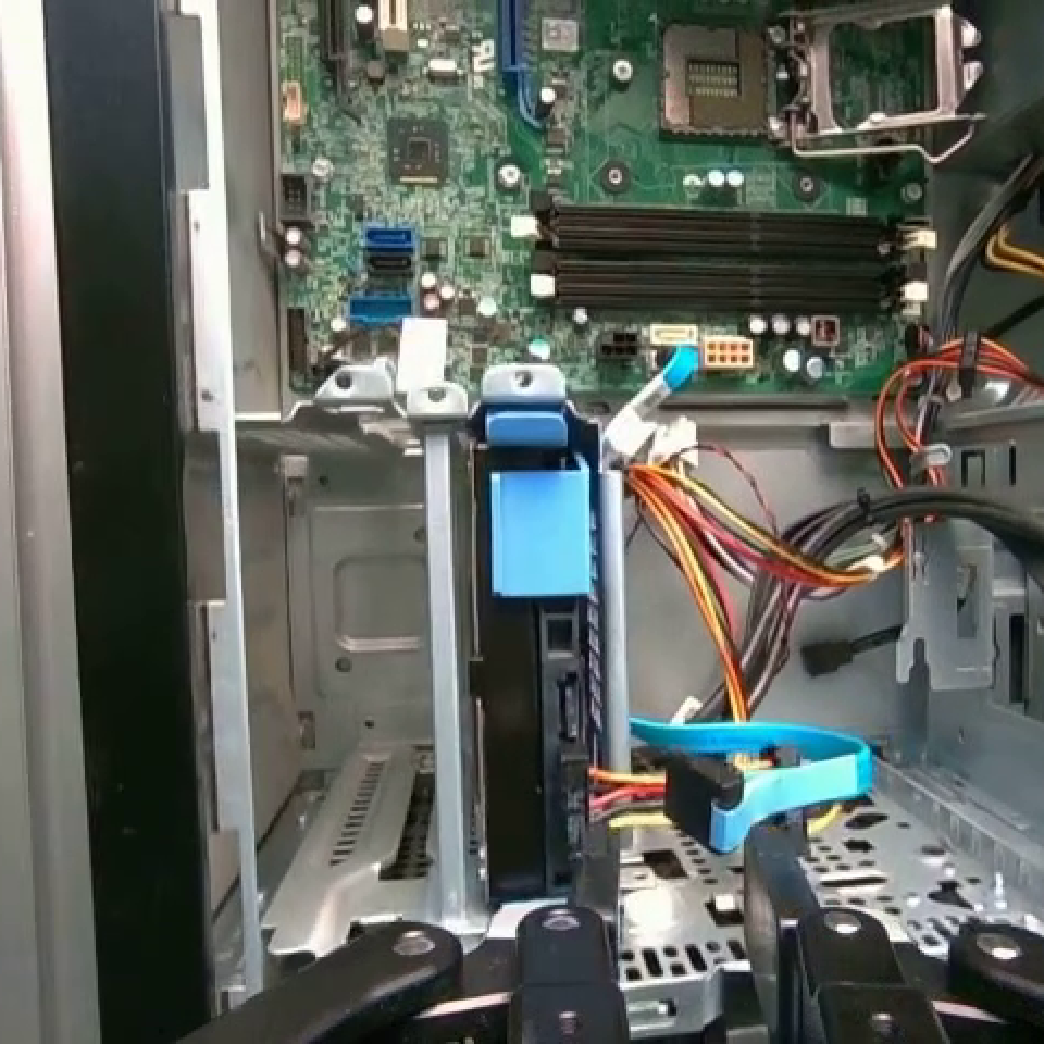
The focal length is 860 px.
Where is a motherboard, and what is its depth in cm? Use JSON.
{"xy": [564, 179], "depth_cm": 31.8}
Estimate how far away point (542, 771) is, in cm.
18.9
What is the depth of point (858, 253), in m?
0.33
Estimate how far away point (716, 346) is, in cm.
31.9
